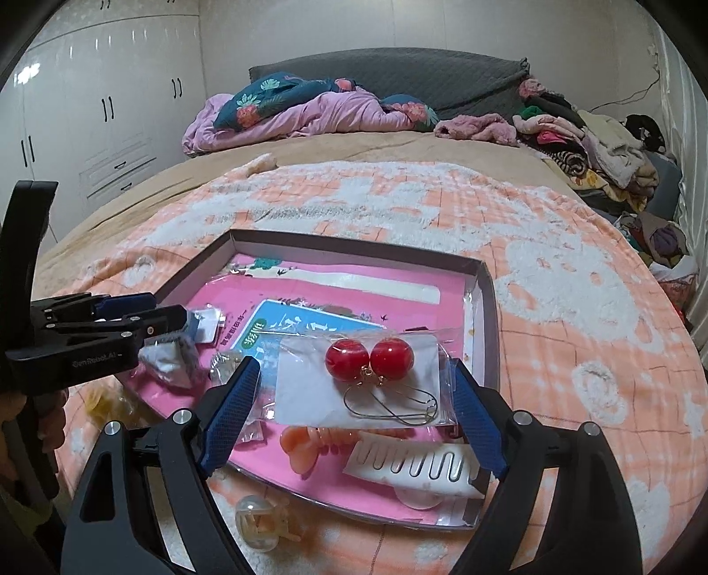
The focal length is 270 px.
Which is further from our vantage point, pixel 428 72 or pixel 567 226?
pixel 428 72

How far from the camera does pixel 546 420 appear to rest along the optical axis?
141 millimetres

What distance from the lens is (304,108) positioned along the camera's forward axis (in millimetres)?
1178

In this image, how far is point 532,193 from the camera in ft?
1.58

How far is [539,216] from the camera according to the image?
0.40 m

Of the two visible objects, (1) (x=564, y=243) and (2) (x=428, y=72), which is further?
(2) (x=428, y=72)

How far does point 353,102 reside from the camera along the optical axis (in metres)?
1.14

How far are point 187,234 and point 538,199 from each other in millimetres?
696

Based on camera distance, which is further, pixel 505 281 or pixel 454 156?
pixel 454 156

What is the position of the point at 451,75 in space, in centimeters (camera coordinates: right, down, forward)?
(66.8, -144.3, 130.2)

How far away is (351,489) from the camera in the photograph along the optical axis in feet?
0.42

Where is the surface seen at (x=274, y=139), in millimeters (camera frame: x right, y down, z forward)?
(-421, -823, 1275)

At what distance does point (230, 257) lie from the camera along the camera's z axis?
0.32 meters

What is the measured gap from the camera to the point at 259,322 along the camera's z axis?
9.26 inches

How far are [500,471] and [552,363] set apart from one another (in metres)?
0.18

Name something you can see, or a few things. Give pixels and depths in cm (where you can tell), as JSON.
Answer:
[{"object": "shallow box", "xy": [485, 319], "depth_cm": 20.1}, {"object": "white clip", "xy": [416, 465], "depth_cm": 10.8}, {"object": "clear ball ornament", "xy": [259, 522]}]

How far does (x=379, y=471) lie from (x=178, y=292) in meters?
0.26
